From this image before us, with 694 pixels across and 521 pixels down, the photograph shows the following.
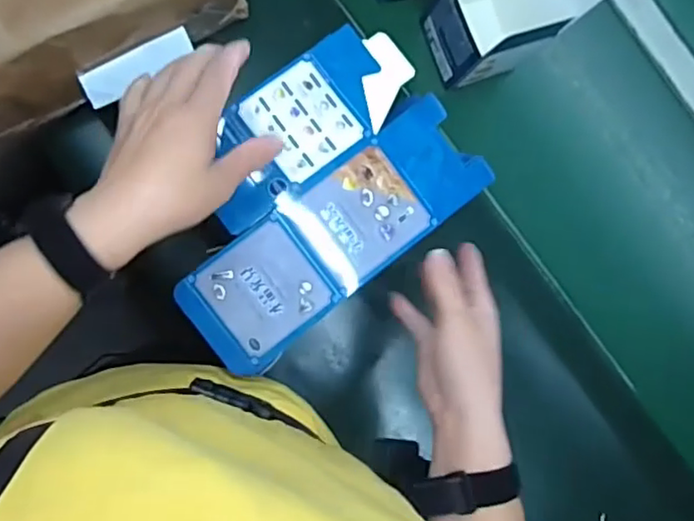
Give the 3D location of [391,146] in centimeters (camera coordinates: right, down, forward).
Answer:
(3.2, -8.3, 44.4)

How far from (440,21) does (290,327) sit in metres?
0.343

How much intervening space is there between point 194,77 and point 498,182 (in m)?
0.528

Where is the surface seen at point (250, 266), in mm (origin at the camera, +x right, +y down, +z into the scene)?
(-68, 4, 431)

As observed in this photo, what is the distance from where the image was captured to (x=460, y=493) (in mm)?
391

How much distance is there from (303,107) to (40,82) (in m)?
0.221

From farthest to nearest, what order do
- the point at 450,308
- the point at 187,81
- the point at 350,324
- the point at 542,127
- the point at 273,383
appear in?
the point at 542,127 > the point at 350,324 > the point at 273,383 > the point at 450,308 > the point at 187,81

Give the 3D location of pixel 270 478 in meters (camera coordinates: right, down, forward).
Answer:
(-0.033, 0.094, 0.264)

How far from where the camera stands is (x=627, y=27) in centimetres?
65.2

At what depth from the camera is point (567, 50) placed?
2.292 feet

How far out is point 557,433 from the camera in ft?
2.109

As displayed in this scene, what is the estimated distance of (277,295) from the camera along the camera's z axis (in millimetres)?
433

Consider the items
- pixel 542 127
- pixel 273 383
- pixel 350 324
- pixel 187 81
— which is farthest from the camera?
pixel 542 127

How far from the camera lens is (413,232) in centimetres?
44.4

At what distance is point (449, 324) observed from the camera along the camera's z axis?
411 mm

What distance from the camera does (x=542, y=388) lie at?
0.636 m

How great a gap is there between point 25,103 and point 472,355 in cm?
40.5

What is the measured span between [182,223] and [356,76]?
178 mm

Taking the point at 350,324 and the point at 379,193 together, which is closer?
the point at 379,193

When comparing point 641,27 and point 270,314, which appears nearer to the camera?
point 270,314

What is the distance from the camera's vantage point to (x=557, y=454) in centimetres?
64.8

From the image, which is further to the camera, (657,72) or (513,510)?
(657,72)

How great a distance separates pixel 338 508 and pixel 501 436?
0.165m
